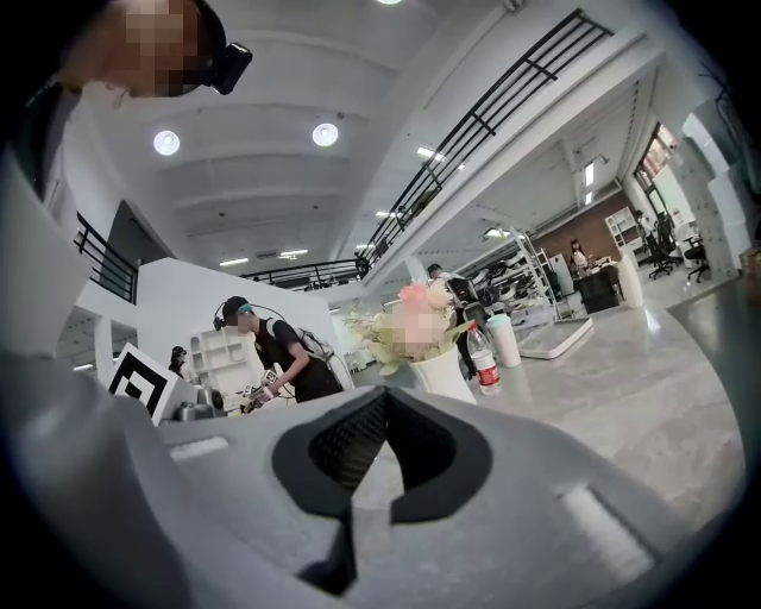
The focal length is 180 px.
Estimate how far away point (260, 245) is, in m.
6.91
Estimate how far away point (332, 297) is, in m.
5.08
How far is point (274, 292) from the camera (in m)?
3.41
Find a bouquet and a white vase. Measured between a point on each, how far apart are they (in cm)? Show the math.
Bouquet: pixel (419, 331), depth ~ 23.0 cm
White vase: pixel (436, 375), depth ~ 23.7 cm
Difference in the image plane ~ 7.1 cm
Depth difference = 23.7 - 23.0 = 0.7 cm
Distance = sqrt(difference in the image plane**2 + depth difference**2) = sqrt(7.1**2 + 0.7**2) = 7.1 cm
